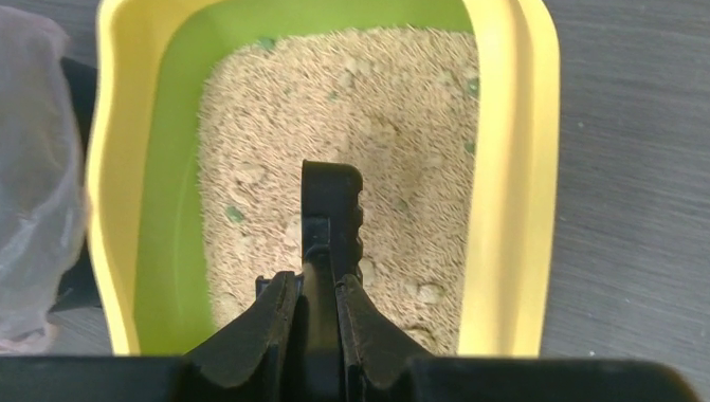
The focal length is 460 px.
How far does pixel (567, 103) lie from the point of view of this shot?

Around 32.3 cm.

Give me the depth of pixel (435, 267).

Around 32.0 cm.

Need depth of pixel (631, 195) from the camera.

Around 30.8 cm.

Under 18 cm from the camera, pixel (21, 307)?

No.

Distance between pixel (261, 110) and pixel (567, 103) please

Around 22.4 cm.

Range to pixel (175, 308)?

Around 36.4 cm.

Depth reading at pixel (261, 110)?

Around 36.9 cm.

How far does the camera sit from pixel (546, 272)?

Around 24.5 cm.

